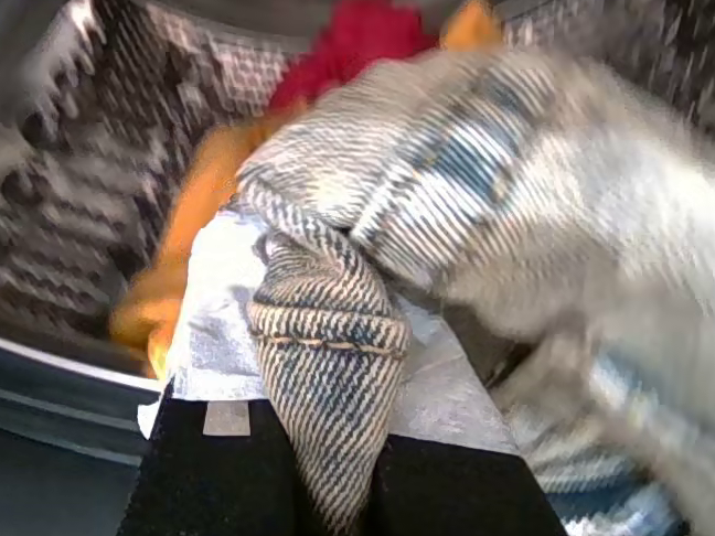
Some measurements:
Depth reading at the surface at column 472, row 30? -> Approximately 0.333 metres
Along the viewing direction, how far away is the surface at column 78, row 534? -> Approximately 0.228 metres
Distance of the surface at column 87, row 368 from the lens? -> Approximately 0.254 metres
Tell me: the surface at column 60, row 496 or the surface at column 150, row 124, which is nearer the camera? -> The surface at column 60, row 496
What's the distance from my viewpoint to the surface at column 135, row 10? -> Approximately 0.537 metres
